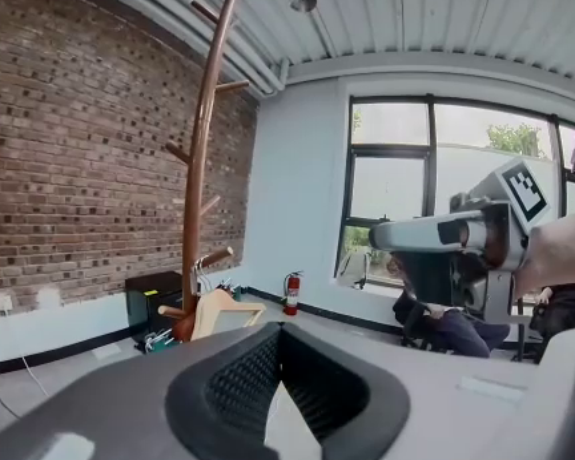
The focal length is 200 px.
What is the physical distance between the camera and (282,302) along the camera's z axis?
2214mm

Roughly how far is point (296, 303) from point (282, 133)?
1.937 m

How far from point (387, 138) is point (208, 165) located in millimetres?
1941

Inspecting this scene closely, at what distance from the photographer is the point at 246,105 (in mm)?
2129

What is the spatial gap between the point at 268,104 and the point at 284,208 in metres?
1.383

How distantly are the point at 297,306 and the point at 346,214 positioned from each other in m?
1.174

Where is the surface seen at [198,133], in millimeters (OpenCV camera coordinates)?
(-177, -195, 357)

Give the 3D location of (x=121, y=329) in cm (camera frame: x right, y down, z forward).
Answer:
(-122.1, 75.5, 114.1)

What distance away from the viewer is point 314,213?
213.7cm

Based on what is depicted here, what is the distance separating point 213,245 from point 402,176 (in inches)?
84.38

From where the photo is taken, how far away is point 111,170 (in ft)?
3.338

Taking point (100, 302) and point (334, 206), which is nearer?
point (100, 302)

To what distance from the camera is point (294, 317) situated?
6.542ft

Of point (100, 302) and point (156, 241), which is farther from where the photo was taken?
point (156, 241)

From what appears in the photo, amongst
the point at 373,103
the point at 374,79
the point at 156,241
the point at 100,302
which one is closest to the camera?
the point at 100,302

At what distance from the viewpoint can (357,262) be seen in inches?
74.94

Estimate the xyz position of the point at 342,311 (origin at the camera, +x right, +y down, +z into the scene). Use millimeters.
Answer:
(584, 864, 2010)

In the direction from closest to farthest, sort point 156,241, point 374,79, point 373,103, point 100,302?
point 100,302, point 156,241, point 374,79, point 373,103

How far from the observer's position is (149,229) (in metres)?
1.350

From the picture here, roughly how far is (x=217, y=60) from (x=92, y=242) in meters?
1.343

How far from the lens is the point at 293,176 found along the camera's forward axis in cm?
220.9

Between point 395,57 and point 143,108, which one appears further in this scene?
point 395,57

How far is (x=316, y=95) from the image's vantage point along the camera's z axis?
2.049 metres
